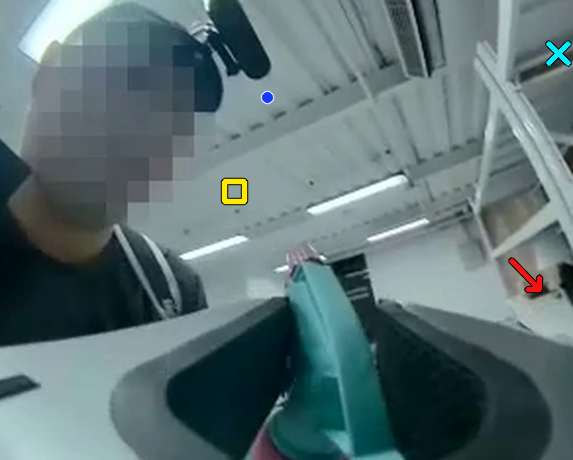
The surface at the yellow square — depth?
Looking through the camera, the surface at the yellow square is about 11.8ft away.
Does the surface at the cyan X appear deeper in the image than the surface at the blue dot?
No
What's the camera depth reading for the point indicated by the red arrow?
The distance between the lens and the point indicated by the red arrow is 5.4ft.
